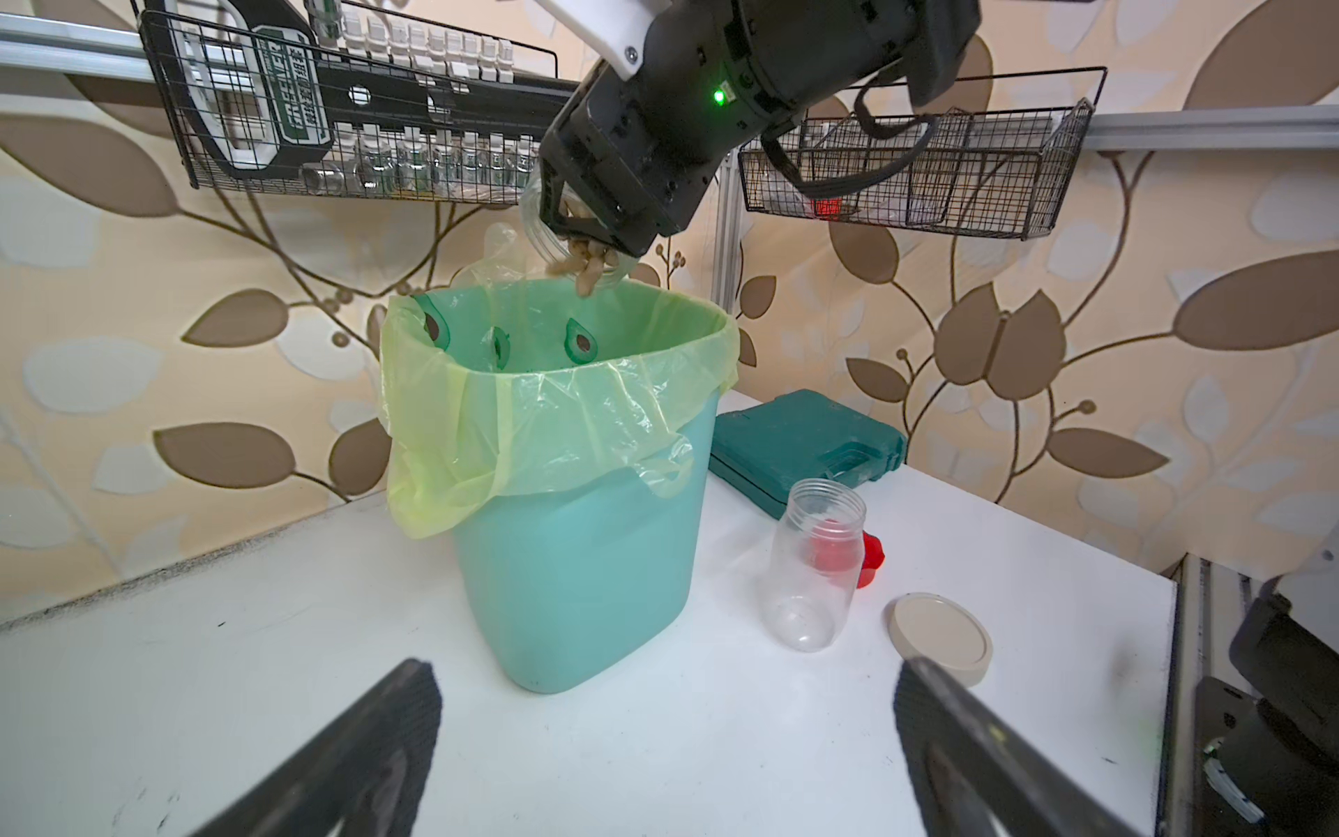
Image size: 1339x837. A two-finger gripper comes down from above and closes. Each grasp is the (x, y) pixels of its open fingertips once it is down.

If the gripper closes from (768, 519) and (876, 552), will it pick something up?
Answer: Yes

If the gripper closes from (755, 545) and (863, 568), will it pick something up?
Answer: No

